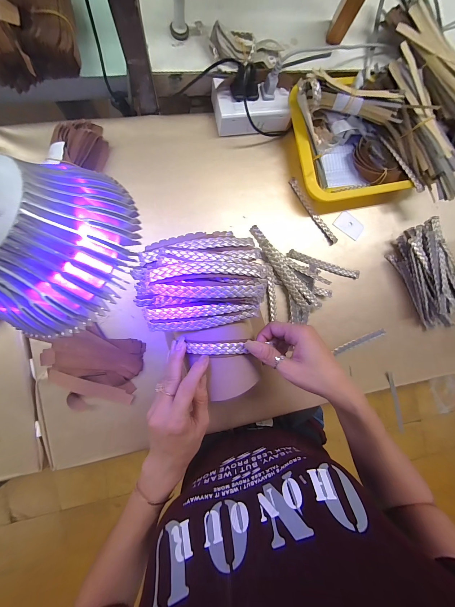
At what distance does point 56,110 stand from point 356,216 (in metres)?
0.652

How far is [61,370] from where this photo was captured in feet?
1.117

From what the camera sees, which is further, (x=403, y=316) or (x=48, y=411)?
(x=403, y=316)

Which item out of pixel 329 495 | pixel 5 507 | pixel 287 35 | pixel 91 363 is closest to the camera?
pixel 329 495

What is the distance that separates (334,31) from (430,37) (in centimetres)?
14.8

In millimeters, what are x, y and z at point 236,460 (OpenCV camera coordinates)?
(12, 199, 295)

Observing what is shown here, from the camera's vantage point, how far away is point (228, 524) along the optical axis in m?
0.209

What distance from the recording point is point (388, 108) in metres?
0.354

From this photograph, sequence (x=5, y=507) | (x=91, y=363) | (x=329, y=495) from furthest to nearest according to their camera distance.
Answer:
(x=5, y=507), (x=91, y=363), (x=329, y=495)

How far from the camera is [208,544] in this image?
199 millimetres

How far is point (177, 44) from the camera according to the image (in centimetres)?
35.6

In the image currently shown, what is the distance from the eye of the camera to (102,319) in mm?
361

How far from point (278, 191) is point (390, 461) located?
1.370ft

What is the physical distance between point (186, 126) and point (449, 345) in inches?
24.12

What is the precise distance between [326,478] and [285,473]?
0.039 metres

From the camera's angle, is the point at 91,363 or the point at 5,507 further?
the point at 5,507

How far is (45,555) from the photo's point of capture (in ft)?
3.186

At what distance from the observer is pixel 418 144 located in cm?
37.6

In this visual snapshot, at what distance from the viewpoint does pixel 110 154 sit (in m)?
0.363

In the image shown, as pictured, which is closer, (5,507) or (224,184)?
(224,184)

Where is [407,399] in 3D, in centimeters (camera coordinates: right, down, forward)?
(93.7, 50.1, 120.8)

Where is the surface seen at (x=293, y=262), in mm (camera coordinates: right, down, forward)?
(112, -70, 395)

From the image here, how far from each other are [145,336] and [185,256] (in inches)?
7.19
